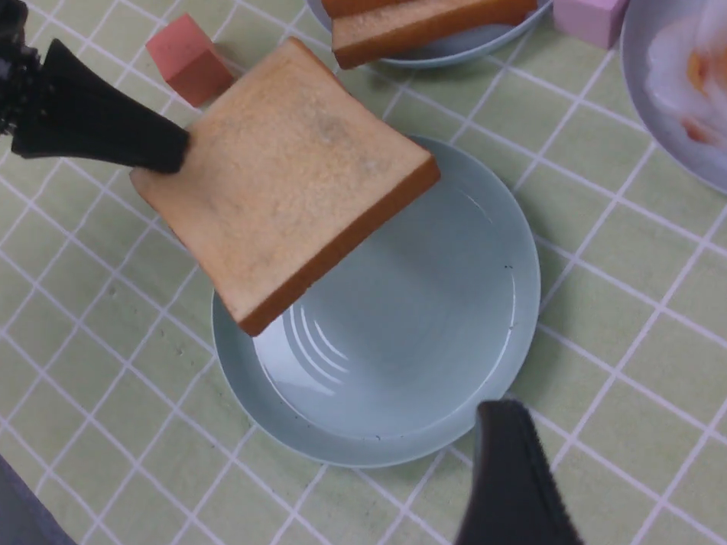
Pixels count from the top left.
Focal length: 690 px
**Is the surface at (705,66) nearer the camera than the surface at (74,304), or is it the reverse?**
surface at (705,66)

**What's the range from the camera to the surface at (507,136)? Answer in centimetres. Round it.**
40

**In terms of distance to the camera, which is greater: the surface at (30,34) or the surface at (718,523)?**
surface at (30,34)

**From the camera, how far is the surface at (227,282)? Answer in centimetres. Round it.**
33

